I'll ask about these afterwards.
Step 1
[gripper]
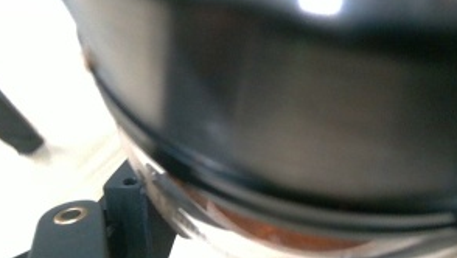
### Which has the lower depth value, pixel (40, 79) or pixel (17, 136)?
pixel (17, 136)

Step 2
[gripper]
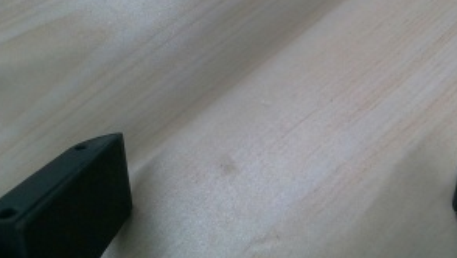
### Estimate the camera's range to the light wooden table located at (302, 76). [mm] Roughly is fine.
156 mm

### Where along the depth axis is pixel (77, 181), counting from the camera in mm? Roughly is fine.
75 mm

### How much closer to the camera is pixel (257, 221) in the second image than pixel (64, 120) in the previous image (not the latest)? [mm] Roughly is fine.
114 mm

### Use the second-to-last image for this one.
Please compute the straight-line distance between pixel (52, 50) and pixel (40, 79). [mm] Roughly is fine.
32 mm

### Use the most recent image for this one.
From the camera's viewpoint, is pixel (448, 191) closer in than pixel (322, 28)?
yes

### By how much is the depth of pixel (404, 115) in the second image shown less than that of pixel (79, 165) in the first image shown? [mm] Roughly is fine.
79 mm

